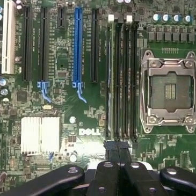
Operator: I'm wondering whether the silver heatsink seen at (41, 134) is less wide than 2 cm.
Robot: no
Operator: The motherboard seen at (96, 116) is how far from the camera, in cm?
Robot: About 26.0 cm.
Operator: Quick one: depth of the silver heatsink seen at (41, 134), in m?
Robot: The camera is 0.248 m from the silver heatsink seen at (41, 134).
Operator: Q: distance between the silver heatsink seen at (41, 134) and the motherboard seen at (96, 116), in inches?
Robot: My estimate is 2.7 in.
